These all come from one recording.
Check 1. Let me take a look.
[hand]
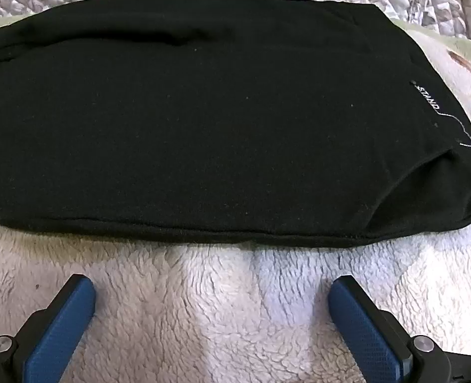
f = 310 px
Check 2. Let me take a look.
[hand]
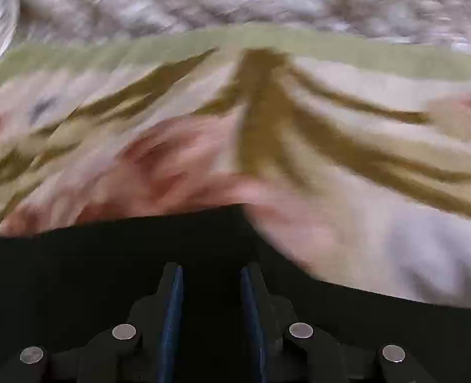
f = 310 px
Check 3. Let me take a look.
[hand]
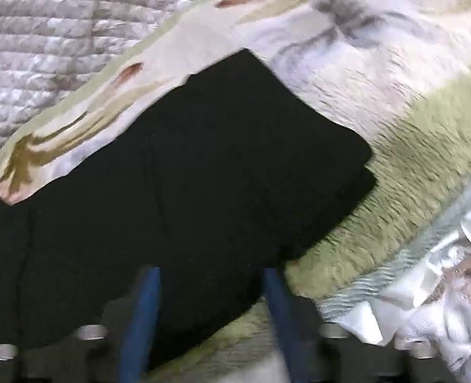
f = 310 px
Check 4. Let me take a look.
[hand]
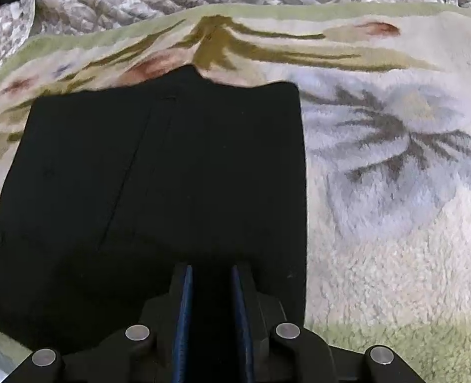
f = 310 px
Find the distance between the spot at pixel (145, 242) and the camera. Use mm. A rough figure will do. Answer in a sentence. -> The spot at pixel (145, 242) appears at a camera distance of 139 millimetres.
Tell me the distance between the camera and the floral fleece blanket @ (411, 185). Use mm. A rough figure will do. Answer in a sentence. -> In this image, the depth of the floral fleece blanket @ (411, 185) is roughly 157 millimetres.
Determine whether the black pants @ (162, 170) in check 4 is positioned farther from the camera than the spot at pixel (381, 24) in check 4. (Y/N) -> N.
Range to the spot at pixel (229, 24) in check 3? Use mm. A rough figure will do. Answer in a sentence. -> The spot at pixel (229, 24) in check 3 lies at roughly 321 millimetres from the camera.
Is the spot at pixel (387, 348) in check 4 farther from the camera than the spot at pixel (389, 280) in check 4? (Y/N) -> N.
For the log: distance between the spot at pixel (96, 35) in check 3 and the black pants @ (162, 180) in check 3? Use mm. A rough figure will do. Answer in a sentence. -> The 3D distance between the spot at pixel (96, 35) in check 3 and the black pants @ (162, 180) in check 3 comes to 422 millimetres.
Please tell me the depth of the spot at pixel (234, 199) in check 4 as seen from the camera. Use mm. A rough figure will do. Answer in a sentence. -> The spot at pixel (234, 199) in check 4 is at a depth of 149 millimetres.
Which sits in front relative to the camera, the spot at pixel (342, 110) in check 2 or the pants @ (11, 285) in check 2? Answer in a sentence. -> From the camera's viewpoint, the closer of the spot at pixel (342, 110) in check 2 and the pants @ (11, 285) in check 2 is the pants @ (11, 285) in check 2.
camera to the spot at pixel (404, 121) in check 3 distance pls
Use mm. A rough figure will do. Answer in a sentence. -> Looking through the camera, the spot at pixel (404, 121) in check 3 is about 144 millimetres away.
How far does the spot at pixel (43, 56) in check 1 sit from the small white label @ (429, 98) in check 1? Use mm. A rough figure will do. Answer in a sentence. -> The actual distance between the small white label @ (429, 98) in check 1 and the spot at pixel (43, 56) in check 1 is close to 320 millimetres.
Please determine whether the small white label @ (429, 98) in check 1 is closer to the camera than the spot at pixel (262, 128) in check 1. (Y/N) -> N.
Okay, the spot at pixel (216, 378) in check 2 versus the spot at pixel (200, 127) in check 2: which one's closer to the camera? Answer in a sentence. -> Checking the spot at pixel (216, 378) in check 2 against the spot at pixel (200, 127) in check 2, the one with less depth is the spot at pixel (216, 378) in check 2.
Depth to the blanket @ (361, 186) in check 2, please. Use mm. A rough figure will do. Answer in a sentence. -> Measured from the camera, the blanket @ (361, 186) in check 2 is 165 millimetres away.
